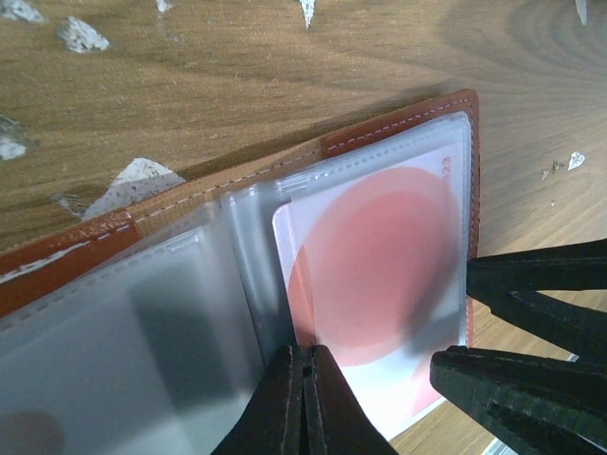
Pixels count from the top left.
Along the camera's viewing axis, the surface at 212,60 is 7.1 centimetres out.
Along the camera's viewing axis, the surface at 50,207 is 6.1 centimetres out.
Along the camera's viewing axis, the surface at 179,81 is 6.8 centimetres out.
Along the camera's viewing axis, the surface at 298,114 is 8.5 centimetres out.
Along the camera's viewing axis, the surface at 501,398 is 8.9 centimetres out.
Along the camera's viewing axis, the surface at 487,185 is 14.1 centimetres out.
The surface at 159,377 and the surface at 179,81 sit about 5.3 centimetres from each other.
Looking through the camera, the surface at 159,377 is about 6.8 centimetres away.
